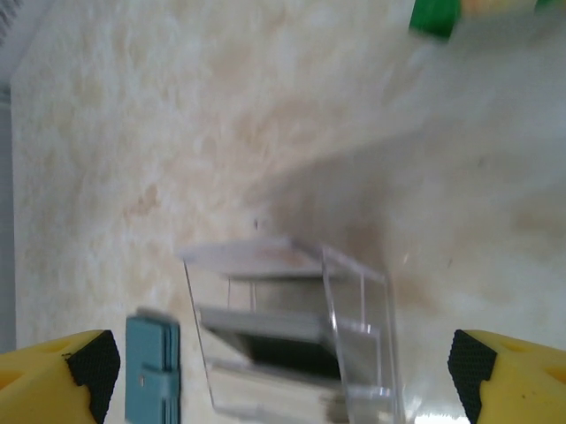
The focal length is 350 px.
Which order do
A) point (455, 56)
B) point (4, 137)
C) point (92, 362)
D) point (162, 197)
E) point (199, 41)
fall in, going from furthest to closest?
point (4, 137) > point (162, 197) > point (199, 41) > point (455, 56) > point (92, 362)

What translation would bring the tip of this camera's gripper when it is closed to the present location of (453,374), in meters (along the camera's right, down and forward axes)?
(0.045, 0.007, -0.001)

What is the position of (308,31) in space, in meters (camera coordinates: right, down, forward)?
(0.017, -0.128, 0.239)

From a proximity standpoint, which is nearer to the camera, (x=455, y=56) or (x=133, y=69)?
(x=455, y=56)

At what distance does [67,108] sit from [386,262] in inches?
21.61

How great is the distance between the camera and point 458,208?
0.571 ft

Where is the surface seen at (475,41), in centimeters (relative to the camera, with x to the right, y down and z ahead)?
(9.6, -8.7, 17.2)

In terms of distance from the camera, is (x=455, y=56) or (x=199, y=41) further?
(x=199, y=41)

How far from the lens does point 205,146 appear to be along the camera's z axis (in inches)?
12.05

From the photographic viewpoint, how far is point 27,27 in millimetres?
639

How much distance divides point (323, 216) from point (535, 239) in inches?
4.45

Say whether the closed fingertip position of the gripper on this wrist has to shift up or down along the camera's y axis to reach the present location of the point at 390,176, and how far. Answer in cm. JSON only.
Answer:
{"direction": "up", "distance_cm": 5.8}

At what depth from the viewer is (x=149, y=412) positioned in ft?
1.05

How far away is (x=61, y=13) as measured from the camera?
56.5 centimetres

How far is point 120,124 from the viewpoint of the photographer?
1.357 feet

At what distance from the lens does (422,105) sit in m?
0.19

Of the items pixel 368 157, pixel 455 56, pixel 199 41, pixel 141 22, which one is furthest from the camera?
pixel 141 22

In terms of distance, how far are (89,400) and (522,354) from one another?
0.10 metres

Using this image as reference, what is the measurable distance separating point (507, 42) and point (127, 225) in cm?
37.4

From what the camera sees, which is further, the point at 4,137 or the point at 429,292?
the point at 4,137

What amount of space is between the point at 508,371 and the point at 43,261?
67.2cm

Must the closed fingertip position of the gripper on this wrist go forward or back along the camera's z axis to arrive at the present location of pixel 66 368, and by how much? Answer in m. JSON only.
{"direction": "back", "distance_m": 0.020}

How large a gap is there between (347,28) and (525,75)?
108 millimetres

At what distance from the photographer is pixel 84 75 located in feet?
1.61

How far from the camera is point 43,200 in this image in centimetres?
58.4

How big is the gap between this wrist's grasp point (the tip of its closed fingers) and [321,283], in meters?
0.13

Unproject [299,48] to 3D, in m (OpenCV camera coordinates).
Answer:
(0.011, -0.118, 0.244)
